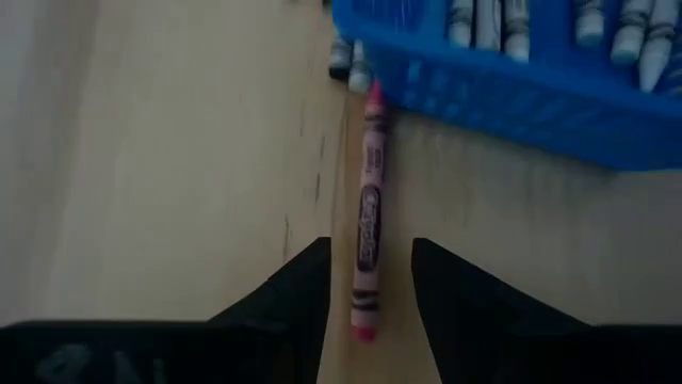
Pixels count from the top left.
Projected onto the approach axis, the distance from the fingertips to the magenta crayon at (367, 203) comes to 14 mm.
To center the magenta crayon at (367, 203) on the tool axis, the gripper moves 2 mm to the left and 12 mm up.
